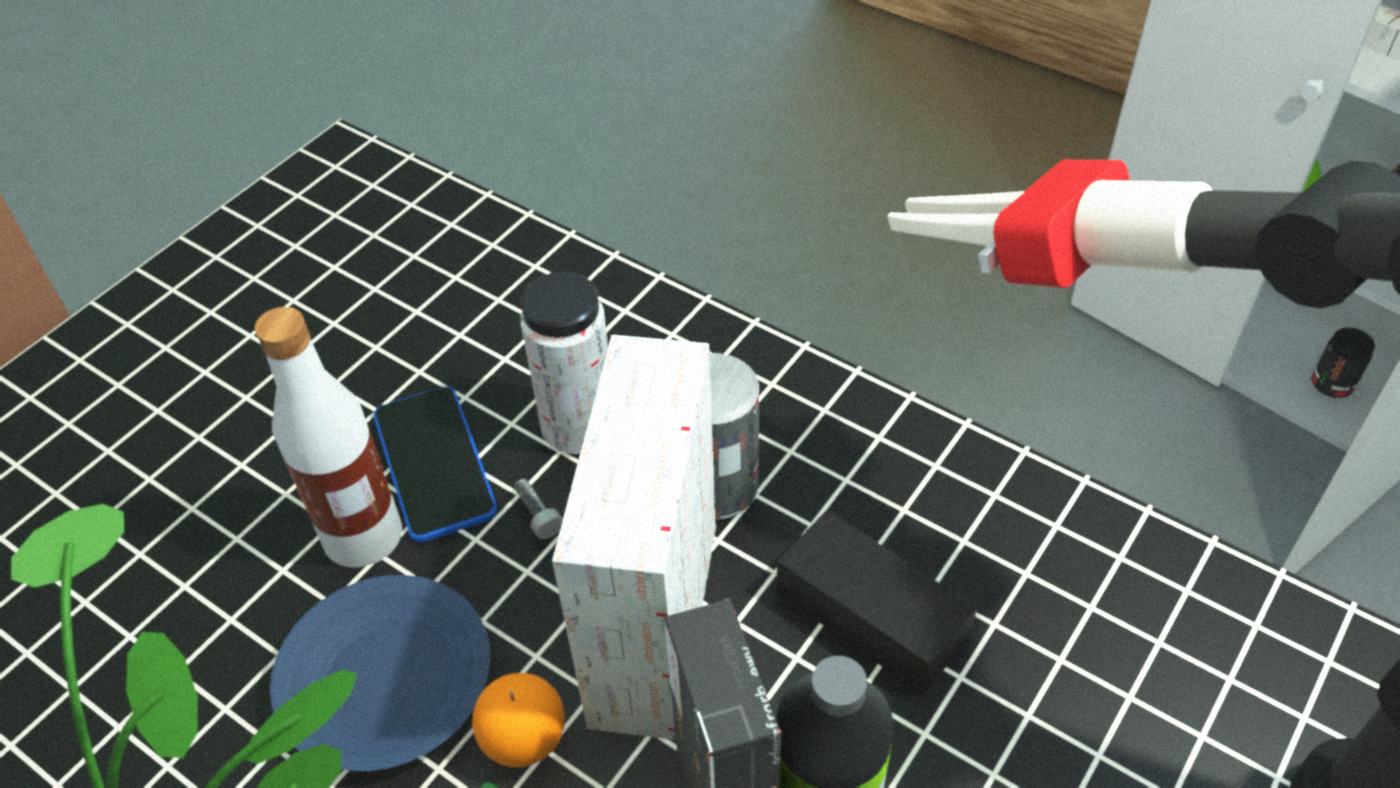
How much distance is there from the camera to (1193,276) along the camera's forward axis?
6.713 feet

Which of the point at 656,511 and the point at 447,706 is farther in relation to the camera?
the point at 447,706

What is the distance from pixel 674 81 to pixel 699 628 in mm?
2144

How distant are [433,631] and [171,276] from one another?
0.472 metres

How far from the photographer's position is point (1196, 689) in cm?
89.0

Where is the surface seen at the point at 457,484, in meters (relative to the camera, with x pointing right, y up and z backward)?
(-0.187, -0.070, -1.011)

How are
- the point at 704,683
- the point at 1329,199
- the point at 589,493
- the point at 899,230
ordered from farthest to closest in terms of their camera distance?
the point at 899,230 > the point at 589,493 > the point at 704,683 > the point at 1329,199

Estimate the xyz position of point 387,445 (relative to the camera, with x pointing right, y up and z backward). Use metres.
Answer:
(-0.248, -0.041, -1.038)

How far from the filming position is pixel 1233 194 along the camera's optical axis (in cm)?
68.4

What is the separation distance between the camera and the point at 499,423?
1.060 meters

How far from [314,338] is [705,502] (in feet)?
1.393

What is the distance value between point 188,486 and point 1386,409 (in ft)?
4.511

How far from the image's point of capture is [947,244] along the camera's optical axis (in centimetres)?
238.4

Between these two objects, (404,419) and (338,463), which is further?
(404,419)

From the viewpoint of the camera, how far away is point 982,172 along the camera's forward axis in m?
2.511

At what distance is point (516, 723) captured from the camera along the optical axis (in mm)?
832

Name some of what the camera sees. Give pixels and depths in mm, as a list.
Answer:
- bolt (542, 516): 972 mm
- bottle (327, 447): 870 mm

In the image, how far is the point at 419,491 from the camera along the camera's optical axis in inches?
39.68
